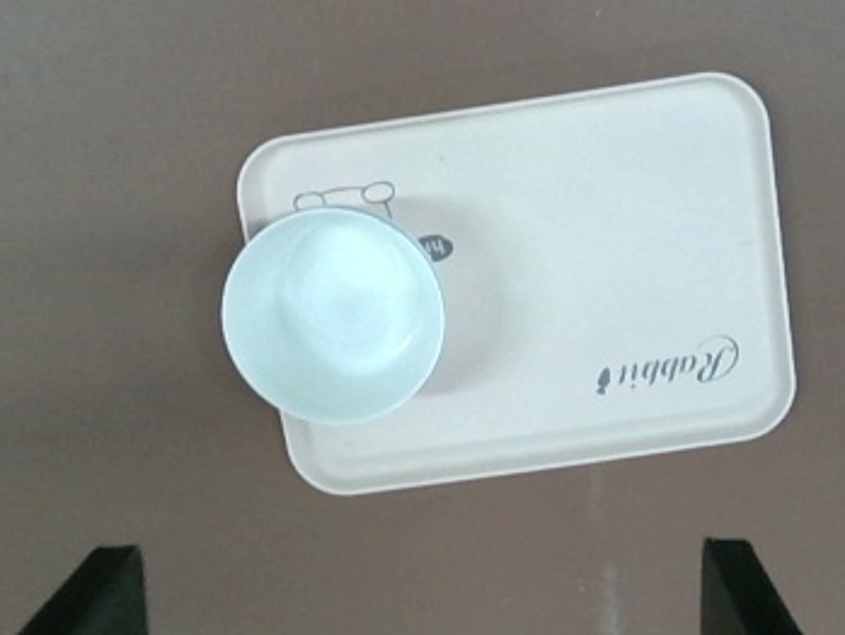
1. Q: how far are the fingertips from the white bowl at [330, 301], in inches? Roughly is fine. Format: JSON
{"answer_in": 15}
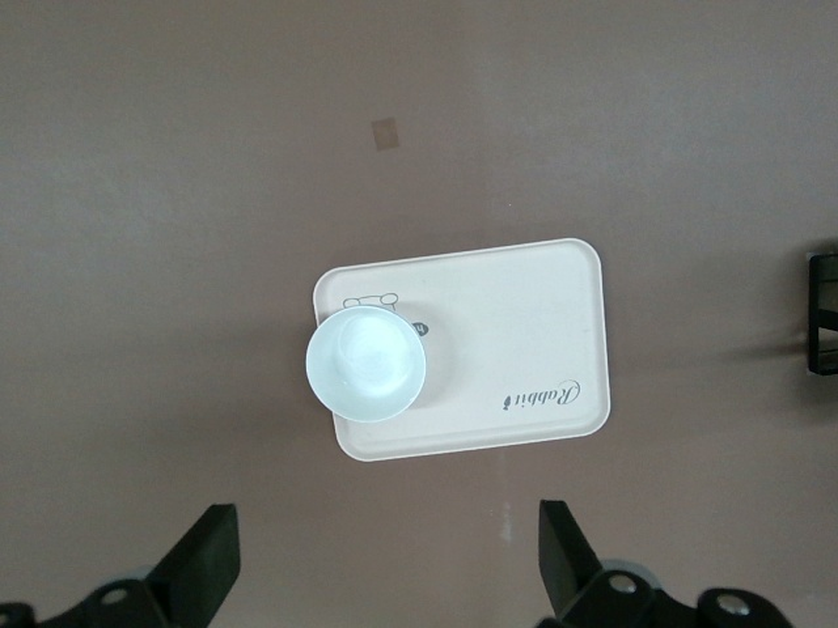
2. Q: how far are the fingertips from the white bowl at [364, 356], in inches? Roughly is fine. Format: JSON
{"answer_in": 15}
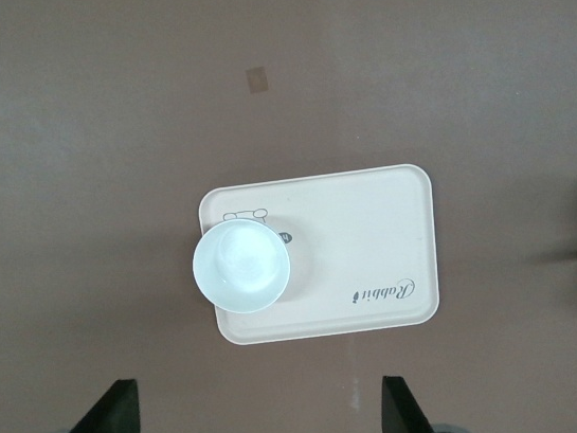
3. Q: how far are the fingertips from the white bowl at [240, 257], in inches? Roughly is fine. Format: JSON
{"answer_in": 15}
